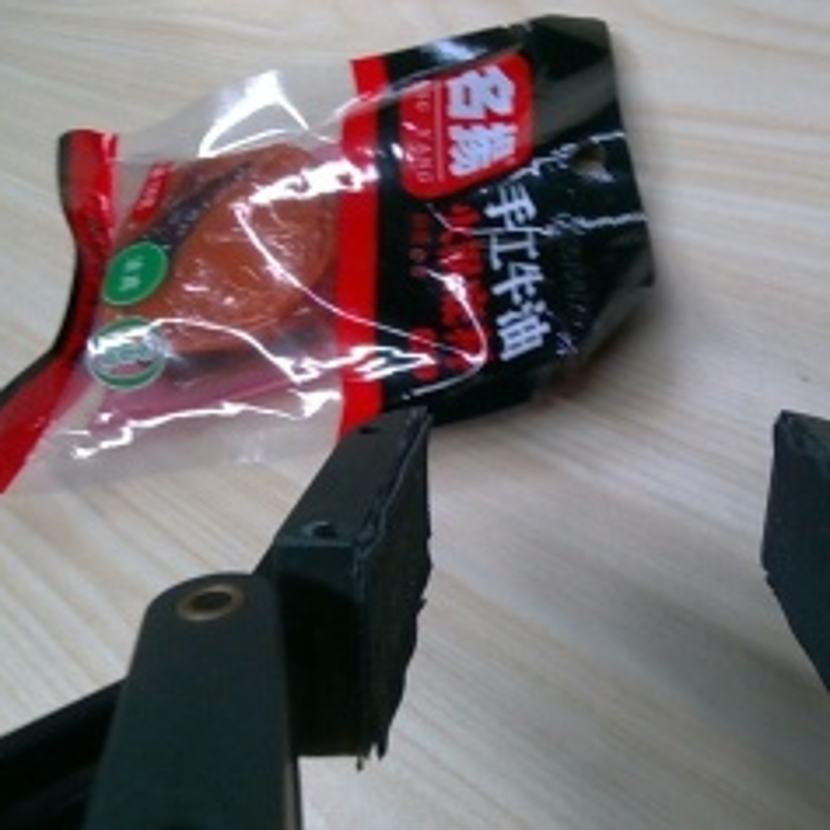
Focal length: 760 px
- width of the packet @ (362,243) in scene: 13.3cm
